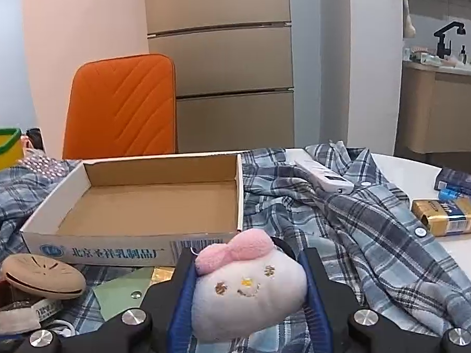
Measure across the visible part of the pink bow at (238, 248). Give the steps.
True size ≈ 2.7 cm
Opposite edges: (196, 262), (270, 238)
Size in the image = √((270 - 196)² + (262 - 238)²) = 78 px
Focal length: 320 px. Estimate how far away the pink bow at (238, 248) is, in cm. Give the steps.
Depth = focal length · true size / size in the image = 320 · 2.7 / 78 = 11.1 cm
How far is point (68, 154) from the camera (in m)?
0.797
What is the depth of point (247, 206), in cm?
39.3
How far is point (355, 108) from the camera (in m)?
1.268
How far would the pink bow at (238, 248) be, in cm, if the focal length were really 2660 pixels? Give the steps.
Depth = focal length · true size / size in the image = 2660 · 2.7 / 78 = 92.1 cm
